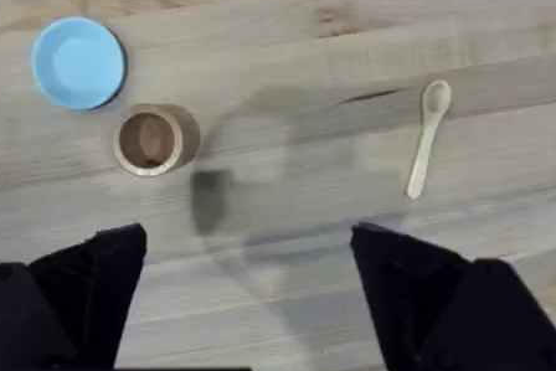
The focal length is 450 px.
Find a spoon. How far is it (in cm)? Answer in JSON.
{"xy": [428, 135], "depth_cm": 42.1}
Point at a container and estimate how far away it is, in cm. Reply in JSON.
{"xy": [154, 139], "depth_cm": 38.3}
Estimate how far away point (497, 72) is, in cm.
42.2
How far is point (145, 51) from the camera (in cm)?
40.7
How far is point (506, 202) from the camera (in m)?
0.437
